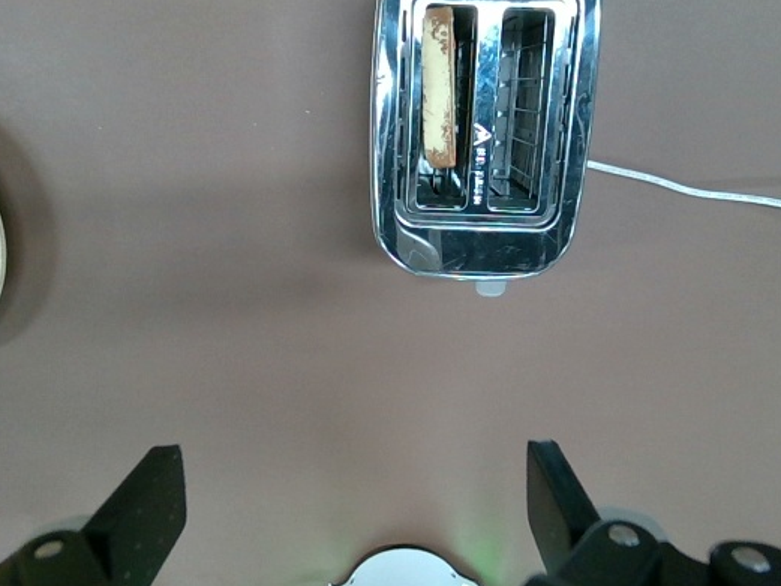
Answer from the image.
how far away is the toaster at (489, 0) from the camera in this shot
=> 38.3 centimetres
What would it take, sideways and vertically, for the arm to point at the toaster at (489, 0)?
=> Right 7.6 centimetres, up 19.3 centimetres
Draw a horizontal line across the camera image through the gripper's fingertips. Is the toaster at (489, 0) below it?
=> No
